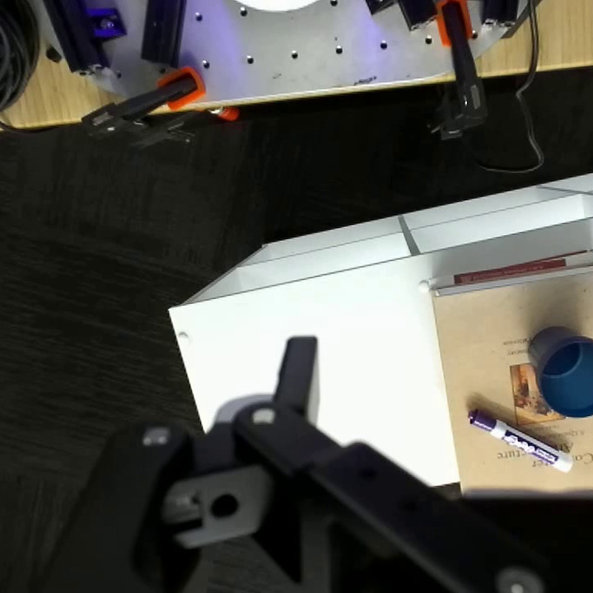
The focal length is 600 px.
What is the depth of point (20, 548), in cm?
151.4
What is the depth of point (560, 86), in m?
1.25
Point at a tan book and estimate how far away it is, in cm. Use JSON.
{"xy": [488, 318], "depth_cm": 62.6}
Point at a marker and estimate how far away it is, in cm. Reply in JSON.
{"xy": [551, 455], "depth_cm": 63.9}
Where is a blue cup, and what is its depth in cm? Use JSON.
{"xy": [576, 363], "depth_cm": 62.7}
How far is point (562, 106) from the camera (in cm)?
126.4
